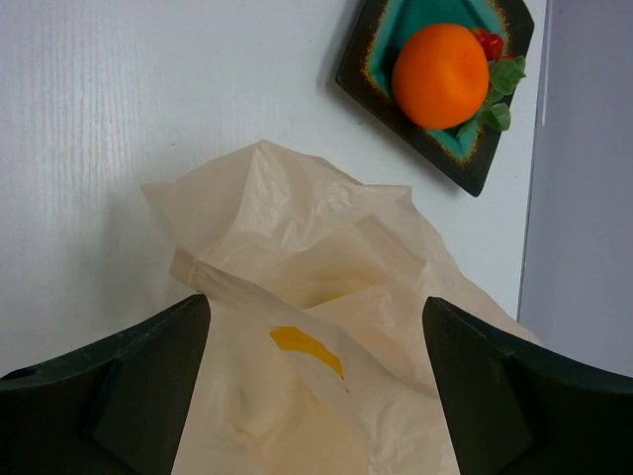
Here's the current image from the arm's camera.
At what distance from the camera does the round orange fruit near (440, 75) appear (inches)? 11in.
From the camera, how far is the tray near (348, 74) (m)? 0.27m.
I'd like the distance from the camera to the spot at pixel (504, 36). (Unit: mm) 382mm.
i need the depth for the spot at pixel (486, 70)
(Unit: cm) 29cm.
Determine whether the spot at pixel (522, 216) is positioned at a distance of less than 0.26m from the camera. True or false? False.
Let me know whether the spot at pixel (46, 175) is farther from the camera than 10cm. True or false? True.
